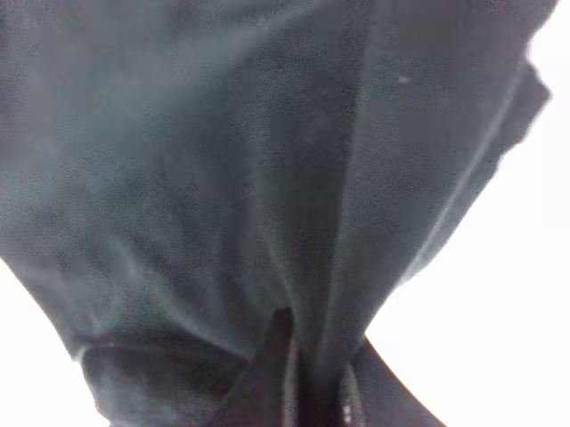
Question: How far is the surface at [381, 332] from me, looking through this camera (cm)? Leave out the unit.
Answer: 27.7

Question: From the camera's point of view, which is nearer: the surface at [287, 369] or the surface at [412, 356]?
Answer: surface at [287, 369]

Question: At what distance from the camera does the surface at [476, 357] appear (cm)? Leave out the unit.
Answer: 28.9

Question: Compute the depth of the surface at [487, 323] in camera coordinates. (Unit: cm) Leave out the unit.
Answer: 28.4

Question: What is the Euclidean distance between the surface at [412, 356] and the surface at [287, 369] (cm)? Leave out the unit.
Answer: 20.3

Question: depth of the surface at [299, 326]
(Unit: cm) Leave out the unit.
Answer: 11.2

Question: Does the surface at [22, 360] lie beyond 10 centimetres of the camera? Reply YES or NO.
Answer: YES

